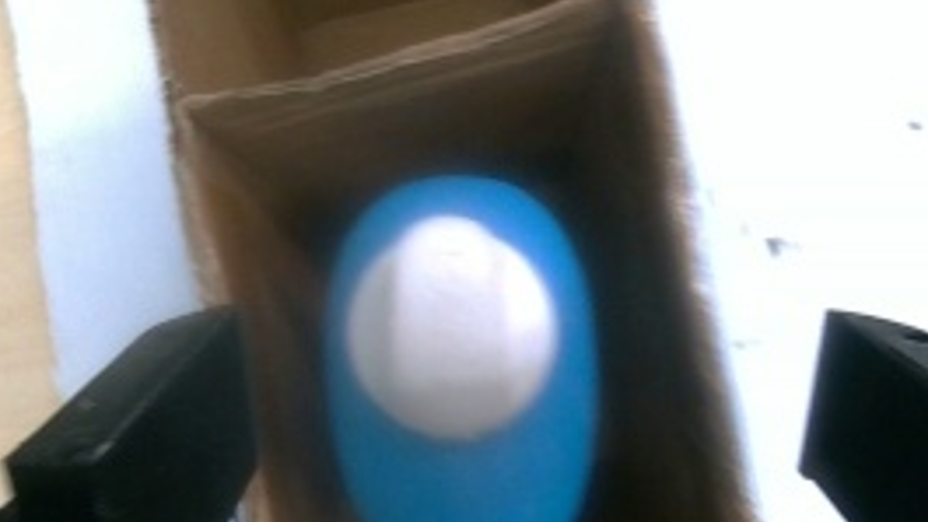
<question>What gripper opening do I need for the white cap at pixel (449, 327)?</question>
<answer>Roughly 32mm</answer>
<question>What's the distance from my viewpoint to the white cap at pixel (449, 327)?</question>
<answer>Roughly 112mm</answer>
